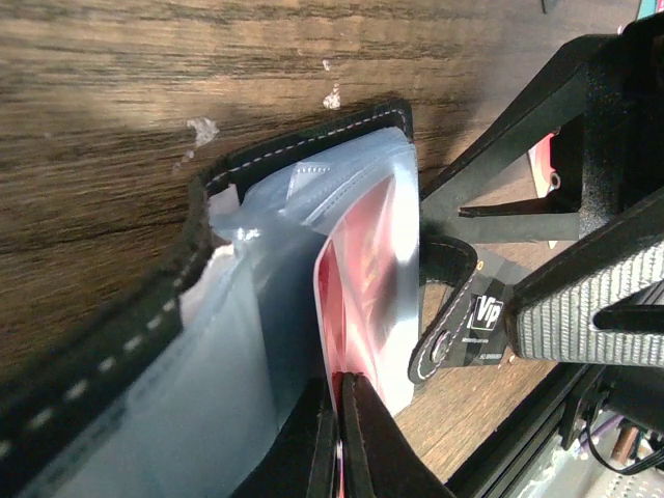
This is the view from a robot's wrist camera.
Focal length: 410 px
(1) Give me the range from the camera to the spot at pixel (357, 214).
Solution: Around 8.7 centimetres.
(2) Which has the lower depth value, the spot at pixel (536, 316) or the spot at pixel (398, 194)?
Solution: The spot at pixel (536, 316).
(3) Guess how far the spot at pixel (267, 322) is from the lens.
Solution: Around 7.9 centimetres.
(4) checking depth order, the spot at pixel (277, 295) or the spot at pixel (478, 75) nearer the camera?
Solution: The spot at pixel (277, 295).
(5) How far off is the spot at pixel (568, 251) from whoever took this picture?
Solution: Around 7.8 centimetres.
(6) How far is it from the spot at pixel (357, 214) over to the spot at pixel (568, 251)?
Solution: Around 4.2 centimetres.
